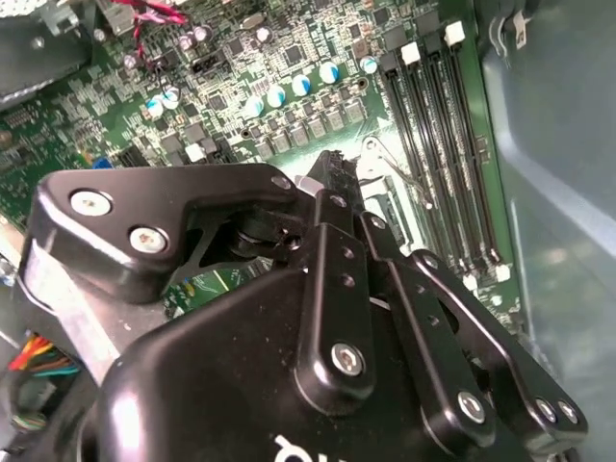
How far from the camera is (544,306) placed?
23.1 centimetres

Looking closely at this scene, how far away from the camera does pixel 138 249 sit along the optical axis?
7.0 centimetres

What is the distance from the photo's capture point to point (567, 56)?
0.411 feet

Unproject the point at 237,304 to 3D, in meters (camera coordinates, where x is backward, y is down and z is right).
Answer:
(-0.075, 0.015, -0.013)

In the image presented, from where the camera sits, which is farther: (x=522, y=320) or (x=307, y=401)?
(x=522, y=320)

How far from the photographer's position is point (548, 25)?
0.423 feet

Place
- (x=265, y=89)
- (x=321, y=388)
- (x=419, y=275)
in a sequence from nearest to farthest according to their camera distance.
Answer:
1. (x=321, y=388)
2. (x=419, y=275)
3. (x=265, y=89)

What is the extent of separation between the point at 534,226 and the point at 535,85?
7.9 cm

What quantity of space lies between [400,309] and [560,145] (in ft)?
0.366

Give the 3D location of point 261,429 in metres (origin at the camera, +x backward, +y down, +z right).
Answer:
(-0.057, 0.030, -0.007)

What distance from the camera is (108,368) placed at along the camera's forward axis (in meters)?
0.066

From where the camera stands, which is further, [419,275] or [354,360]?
[419,275]

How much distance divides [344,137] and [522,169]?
0.092 m

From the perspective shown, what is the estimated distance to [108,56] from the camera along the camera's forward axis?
0.185 meters

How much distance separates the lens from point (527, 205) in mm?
199

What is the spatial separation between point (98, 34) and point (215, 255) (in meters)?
0.132

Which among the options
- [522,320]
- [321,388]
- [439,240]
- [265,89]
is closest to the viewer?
[321,388]

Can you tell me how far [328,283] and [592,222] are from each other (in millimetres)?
122

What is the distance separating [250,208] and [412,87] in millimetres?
126

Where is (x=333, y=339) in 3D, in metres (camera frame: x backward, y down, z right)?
(-0.070, 0.020, 0.005)

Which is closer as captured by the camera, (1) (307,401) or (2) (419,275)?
(1) (307,401)

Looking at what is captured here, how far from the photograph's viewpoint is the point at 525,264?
0.239 meters

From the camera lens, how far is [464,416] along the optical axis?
0.069 m
